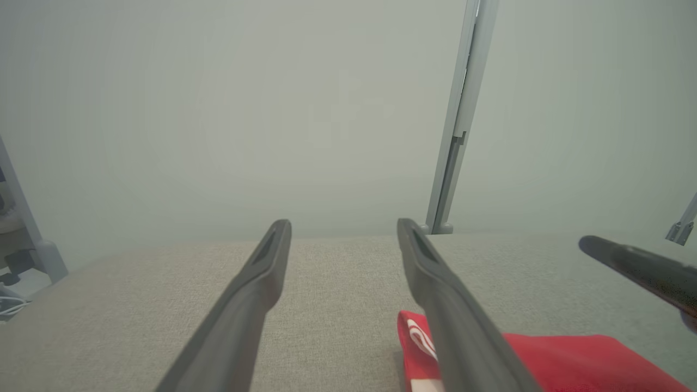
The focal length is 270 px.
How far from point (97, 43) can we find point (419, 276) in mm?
708

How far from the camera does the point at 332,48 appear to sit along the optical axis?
1.801ft

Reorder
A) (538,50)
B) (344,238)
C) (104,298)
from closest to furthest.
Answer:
(104,298)
(344,238)
(538,50)

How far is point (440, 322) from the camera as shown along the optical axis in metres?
0.069

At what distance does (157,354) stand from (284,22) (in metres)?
0.575

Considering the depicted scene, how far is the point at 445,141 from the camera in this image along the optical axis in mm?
682

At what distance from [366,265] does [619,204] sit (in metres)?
1.017

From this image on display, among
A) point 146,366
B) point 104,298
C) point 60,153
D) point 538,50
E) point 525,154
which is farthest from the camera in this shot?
point 525,154

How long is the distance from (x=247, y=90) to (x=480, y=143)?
58.4 cm

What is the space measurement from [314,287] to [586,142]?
88.6 cm

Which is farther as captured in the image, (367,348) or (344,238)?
(344,238)

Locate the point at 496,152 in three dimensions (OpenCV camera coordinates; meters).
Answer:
(0.400, -0.152, 0.717)

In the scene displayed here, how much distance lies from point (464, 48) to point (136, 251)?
2.468 feet

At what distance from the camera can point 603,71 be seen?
2.163ft

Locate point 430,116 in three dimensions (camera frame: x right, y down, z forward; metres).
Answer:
(0.199, -0.225, 0.647)

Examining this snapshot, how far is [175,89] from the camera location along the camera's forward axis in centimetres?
52.6

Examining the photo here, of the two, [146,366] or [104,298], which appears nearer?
[146,366]

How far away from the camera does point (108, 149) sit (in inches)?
21.48

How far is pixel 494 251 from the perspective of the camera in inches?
16.00

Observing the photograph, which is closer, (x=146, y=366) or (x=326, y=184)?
(x=146, y=366)

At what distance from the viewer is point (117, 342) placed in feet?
0.766

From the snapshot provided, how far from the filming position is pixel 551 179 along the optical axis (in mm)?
776

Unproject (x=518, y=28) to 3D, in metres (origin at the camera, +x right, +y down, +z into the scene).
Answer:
(0.389, -0.415, 0.593)
